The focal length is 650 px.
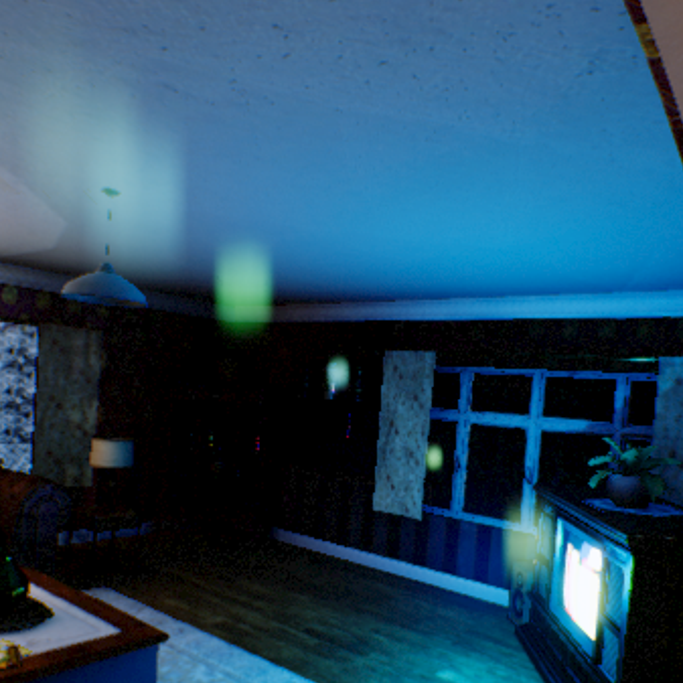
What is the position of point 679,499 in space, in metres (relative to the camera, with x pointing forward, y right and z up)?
(5.29, 2.95, -1.39)

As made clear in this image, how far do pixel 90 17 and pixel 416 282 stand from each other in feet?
14.5

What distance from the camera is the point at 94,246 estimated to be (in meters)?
6.02

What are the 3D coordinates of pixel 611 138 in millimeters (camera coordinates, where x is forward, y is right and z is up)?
(2678, 1107, 804)

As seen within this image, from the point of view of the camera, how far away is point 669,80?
3.61 feet

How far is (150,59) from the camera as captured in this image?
8.12ft

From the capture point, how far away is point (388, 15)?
6.65ft

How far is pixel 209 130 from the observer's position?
3.07m

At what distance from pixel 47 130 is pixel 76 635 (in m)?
2.52

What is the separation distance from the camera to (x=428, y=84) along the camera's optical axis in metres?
2.41

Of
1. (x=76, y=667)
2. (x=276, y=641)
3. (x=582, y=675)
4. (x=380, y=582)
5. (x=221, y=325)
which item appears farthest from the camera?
(x=221, y=325)

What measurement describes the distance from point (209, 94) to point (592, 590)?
384 centimetres

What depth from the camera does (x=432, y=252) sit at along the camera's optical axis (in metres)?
5.00

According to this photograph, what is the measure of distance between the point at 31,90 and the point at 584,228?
2950mm

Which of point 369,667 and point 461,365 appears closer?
point 369,667

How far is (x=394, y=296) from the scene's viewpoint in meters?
7.37

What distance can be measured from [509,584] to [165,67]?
572 centimetres

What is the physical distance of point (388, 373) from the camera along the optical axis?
25.1 ft

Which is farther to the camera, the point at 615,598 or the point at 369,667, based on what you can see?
the point at 369,667

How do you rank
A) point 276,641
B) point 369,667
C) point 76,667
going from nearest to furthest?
point 76,667, point 369,667, point 276,641

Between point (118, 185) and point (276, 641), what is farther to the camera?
point (276, 641)

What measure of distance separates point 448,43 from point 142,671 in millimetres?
3293

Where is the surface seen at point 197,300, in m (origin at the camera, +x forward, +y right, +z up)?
(9.21, -1.92, 0.48)
